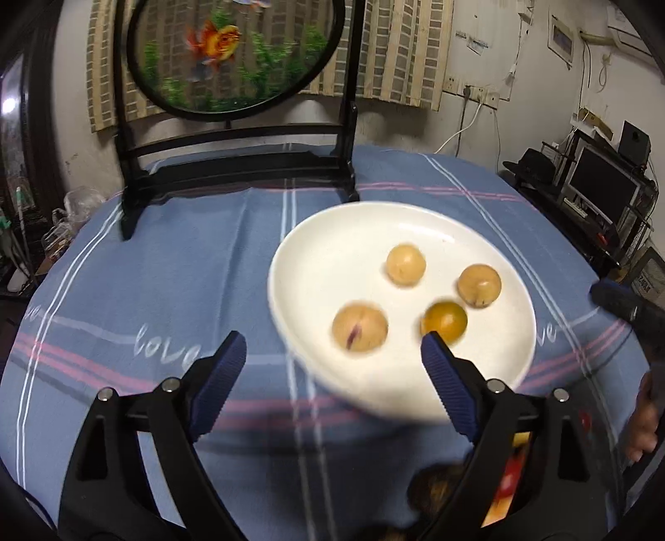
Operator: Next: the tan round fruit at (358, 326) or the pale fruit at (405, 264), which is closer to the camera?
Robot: The tan round fruit.
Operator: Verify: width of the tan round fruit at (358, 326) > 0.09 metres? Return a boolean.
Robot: False
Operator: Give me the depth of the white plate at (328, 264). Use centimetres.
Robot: 25.7 centimetres.
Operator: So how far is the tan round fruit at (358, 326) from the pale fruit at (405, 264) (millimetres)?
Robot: 87 millimetres.
